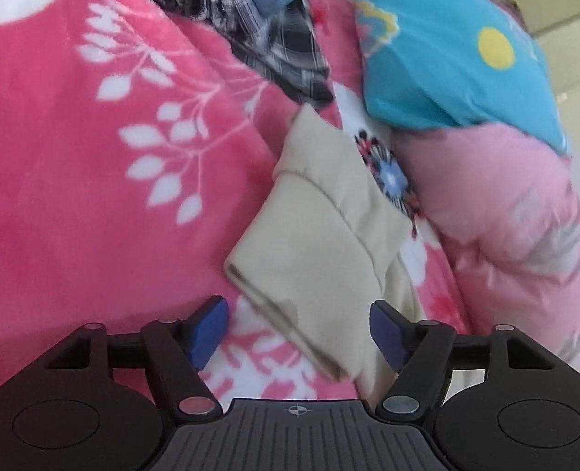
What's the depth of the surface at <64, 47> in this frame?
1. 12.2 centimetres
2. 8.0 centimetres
1
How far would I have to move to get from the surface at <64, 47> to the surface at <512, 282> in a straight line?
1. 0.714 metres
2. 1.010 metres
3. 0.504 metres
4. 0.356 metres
3
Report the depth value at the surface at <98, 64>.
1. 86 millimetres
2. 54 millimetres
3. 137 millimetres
3
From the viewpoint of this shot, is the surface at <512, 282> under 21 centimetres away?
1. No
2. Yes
1
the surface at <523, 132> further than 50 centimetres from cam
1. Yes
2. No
2
